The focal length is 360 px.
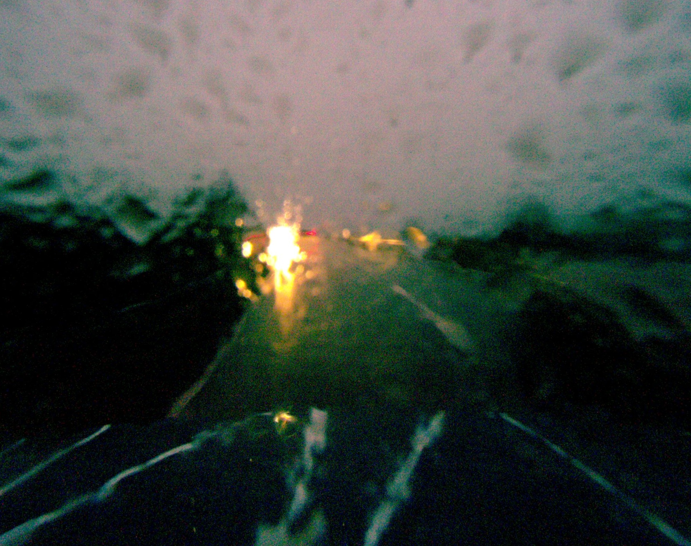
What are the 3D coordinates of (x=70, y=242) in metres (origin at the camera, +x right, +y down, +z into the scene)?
(-6.86, -0.74, 8.49)

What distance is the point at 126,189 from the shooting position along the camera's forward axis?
16.3 metres

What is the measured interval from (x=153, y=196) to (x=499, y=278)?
51.5 ft

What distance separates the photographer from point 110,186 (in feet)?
52.9

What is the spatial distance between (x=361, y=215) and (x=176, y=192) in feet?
117

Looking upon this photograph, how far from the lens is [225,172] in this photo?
31326 mm

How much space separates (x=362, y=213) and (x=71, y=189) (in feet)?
46.9

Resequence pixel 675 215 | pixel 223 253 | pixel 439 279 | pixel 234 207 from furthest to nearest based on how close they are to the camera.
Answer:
pixel 234 207 > pixel 223 253 > pixel 439 279 > pixel 675 215

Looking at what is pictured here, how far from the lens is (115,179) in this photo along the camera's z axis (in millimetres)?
16013

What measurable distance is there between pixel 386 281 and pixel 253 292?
4.06 metres

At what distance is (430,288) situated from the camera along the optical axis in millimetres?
9708

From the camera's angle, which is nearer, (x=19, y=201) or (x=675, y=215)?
(x=675, y=215)

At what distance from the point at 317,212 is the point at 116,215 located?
56.5ft

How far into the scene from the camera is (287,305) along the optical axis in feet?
26.1

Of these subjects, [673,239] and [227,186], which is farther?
[227,186]

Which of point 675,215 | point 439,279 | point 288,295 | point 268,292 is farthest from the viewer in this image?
point 439,279

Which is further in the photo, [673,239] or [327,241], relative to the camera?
[327,241]

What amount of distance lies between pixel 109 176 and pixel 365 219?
1770 centimetres

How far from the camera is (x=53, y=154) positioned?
12053 millimetres

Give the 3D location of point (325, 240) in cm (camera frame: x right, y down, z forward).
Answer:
(-280, -464, 5056)

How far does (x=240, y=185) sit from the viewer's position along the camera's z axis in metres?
32.4

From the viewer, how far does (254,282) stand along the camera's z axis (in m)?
12.1

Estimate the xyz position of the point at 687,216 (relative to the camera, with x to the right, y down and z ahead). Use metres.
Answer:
(2.52, -0.43, 2.80)
